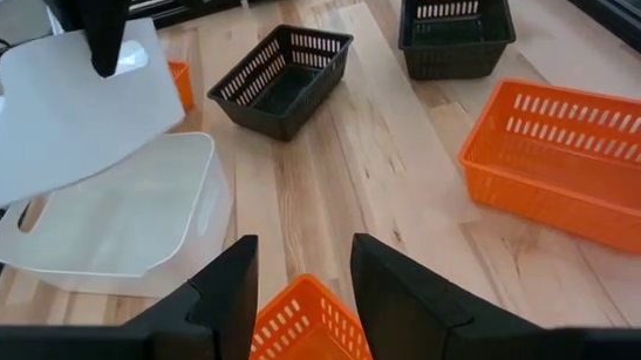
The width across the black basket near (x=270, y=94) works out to 16 centimetres.
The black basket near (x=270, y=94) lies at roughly 51 centimetres from the camera.
